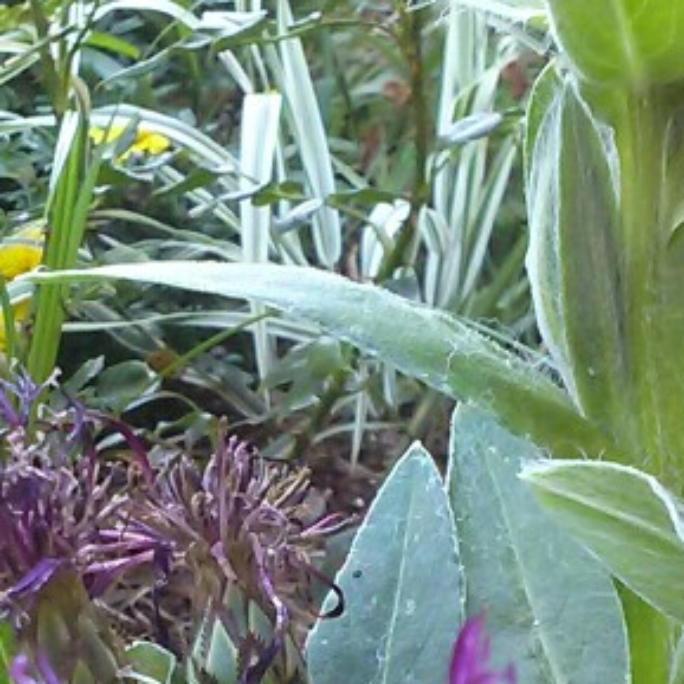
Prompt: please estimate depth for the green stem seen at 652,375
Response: Around 29.0 centimetres.

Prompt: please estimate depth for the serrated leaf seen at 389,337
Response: Around 28.0 centimetres.

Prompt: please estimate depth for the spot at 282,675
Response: Around 28.8 centimetres.

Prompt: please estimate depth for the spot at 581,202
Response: Around 28.3 centimetres.

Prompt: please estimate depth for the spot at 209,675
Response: Around 28.7 centimetres.

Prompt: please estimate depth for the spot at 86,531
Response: Around 29.2 centimetres.

